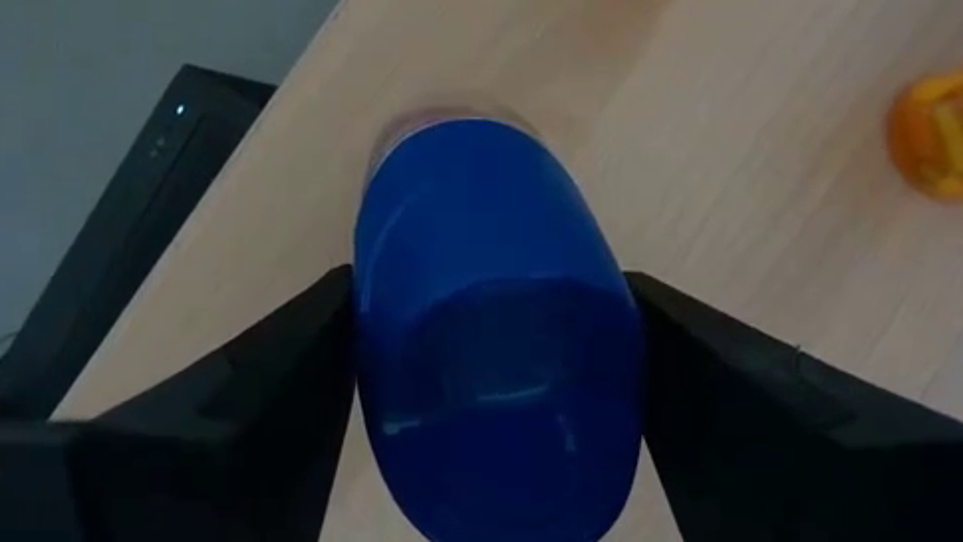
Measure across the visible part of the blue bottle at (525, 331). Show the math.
Real size ≈ 3.8 cm
Edges: (356, 331), (642, 331)
Size in pixels = 642 − 356 = 286 px
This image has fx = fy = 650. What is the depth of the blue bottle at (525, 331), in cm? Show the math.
Distance from the camera = focal length × real size / size in pixels = 650 × 3.8 / 286 = 8.6 cm
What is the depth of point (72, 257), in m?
0.681
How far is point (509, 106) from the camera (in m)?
0.179
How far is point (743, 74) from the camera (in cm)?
17.9
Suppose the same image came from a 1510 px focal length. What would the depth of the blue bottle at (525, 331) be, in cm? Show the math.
Distance from the camera = focal length × real size / size in pixels = 1510 × 3.8 / 286 = 20.1 cm
